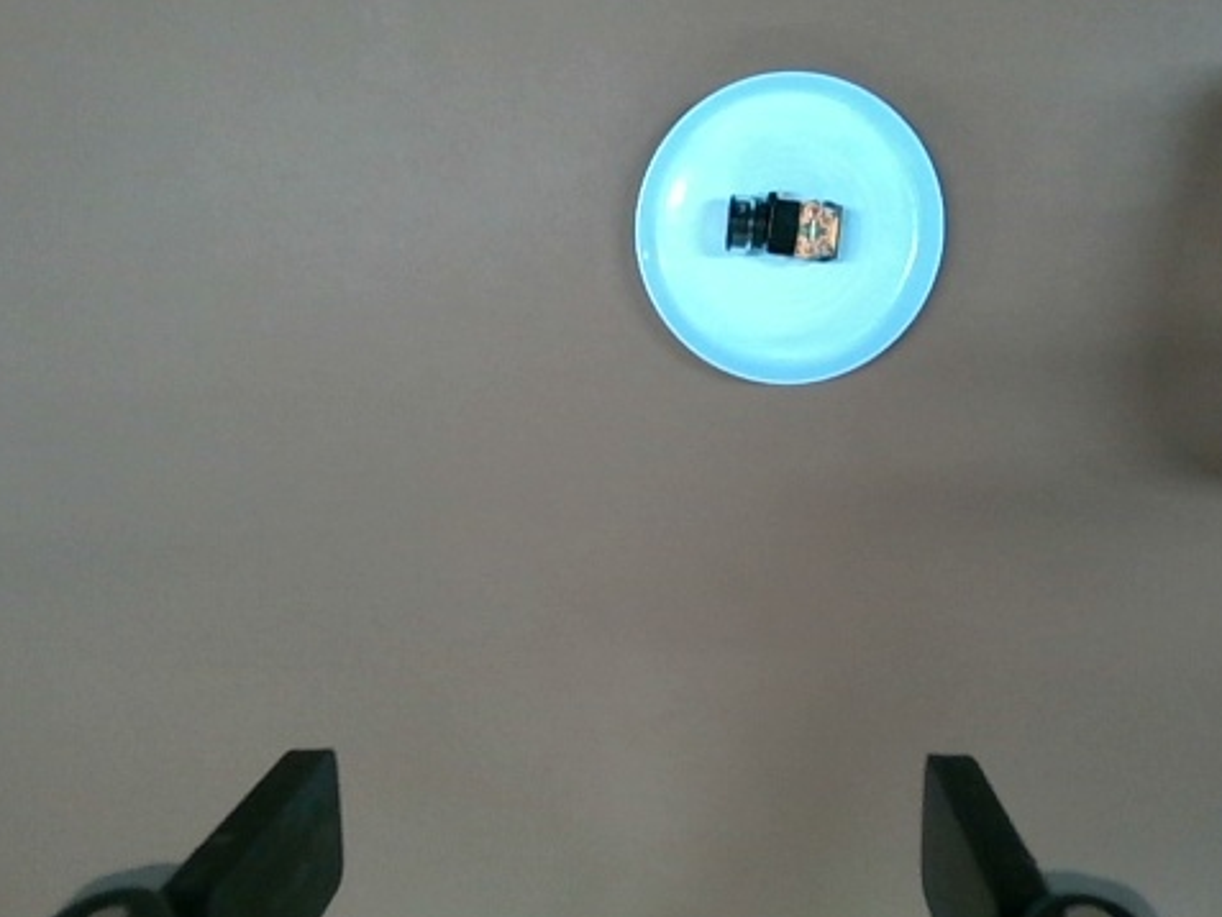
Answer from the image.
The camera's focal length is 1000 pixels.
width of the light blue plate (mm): 186
